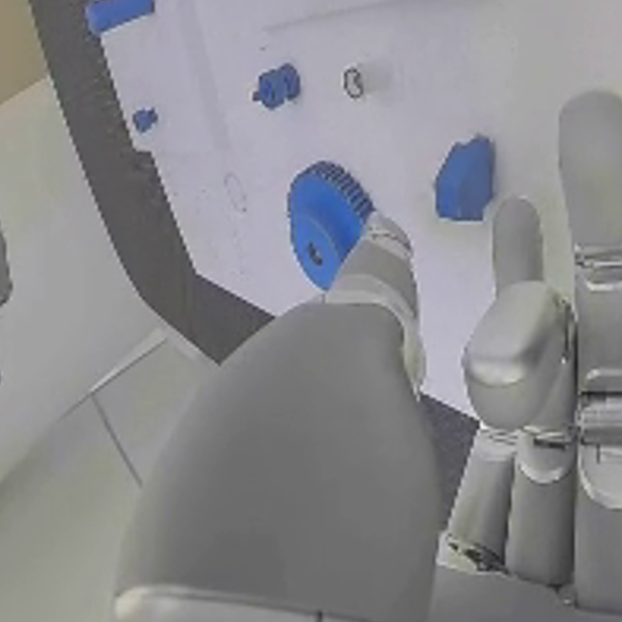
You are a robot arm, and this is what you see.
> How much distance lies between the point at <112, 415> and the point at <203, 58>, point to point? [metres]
1.402 m
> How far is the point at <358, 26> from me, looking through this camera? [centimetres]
14.4 cm
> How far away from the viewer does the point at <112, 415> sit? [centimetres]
141.8 cm
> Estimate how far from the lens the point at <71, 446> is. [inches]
53.0 in
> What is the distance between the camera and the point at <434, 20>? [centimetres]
12.1 cm
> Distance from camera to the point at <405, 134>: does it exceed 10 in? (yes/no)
no
